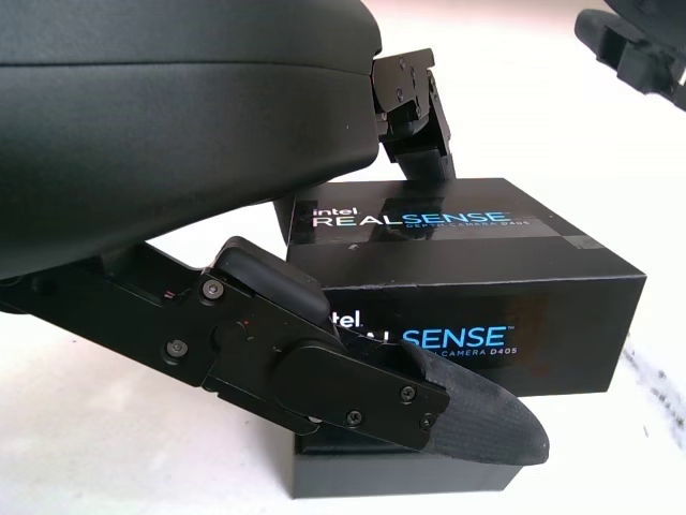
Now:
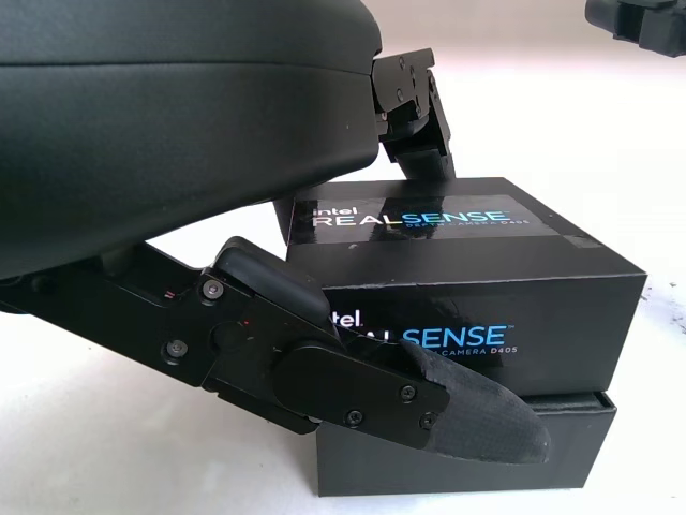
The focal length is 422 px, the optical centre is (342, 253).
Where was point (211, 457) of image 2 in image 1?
[198, 458]
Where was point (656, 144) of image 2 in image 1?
[624, 139]
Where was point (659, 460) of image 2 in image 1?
[571, 462]
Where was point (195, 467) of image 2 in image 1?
[184, 467]
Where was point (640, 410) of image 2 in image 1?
[564, 417]
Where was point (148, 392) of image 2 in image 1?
[137, 392]
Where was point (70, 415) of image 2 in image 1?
[64, 414]
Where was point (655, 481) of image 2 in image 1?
[565, 480]
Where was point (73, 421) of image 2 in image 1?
[68, 420]
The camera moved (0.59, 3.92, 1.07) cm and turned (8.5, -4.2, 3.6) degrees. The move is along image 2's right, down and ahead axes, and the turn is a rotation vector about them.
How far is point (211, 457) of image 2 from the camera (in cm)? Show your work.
Match in image 1: (198, 458)
Lens distortion: small
Corrected for the turn = (198, 458) rotated by (-8.5, 4.2, -3.6) degrees = (236, 545)
Shift in y = 545 − 457 = 88 px
Pixels from centre = 545 − 253 = 292 px
Depth = (focal length × move down − pixels from centre × move ahead) ÷ shift = (422 × 3.92 − 292 × 1.07) ÷ 88 = (1654.24 − 312.44) ÷ 88 = 1341.8 ÷ 88 = 15.2 cm
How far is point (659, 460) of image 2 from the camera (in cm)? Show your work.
Match in image 1: (571, 462)
Lens distortion: small
Corrected for the turn = (571, 462) rotated by (-8.5, 4.2, -3.6) degrees = (654, 541)
Shift in y = 541 − 460 = 81 px
Pixels from centre = 541 − 253 = 288 px
Depth = (focal length × move down − pixels from centre × move ahead) ÷ shift = (422 × 3.92 − 288 × 1.07) ÷ 81 = (1654.24 − 308.16) ÷ 81 = 1346.08 ÷ 81 = 16.6 cm
